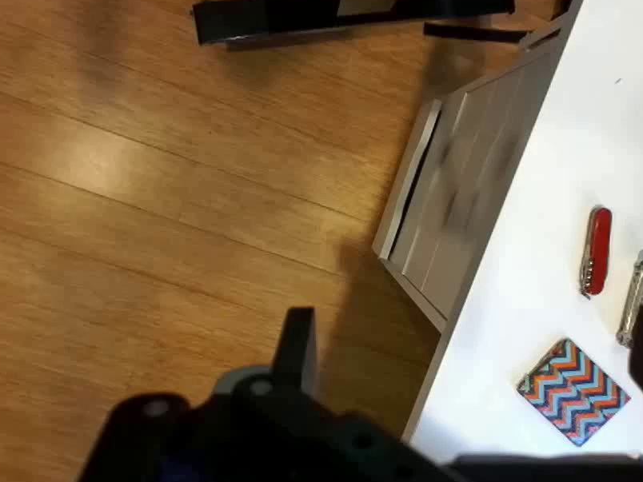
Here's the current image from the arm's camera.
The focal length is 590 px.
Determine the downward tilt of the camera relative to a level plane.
83 deg
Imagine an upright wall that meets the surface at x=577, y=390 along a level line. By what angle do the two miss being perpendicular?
1 deg
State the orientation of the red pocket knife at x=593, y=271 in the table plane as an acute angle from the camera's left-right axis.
88 deg
